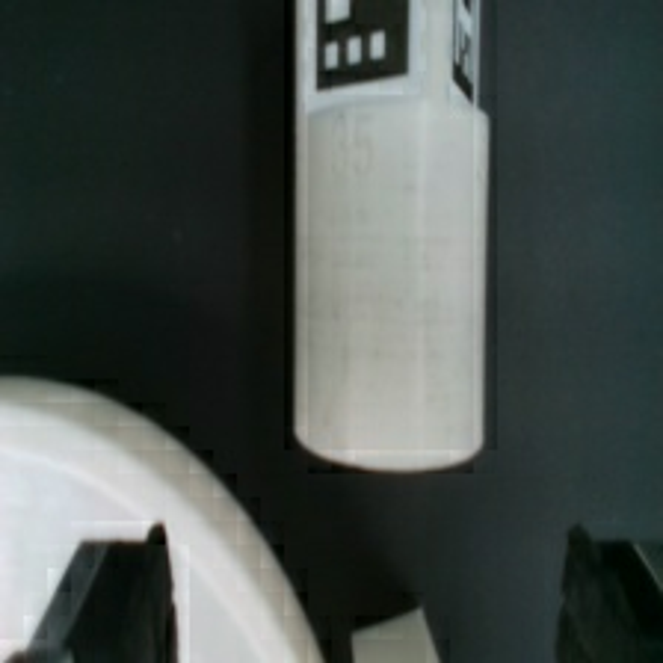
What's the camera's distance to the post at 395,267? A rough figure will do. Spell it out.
three inches
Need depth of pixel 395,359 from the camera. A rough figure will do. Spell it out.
three inches
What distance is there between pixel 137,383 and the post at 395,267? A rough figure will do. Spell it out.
three inches
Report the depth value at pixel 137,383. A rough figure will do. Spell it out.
five inches
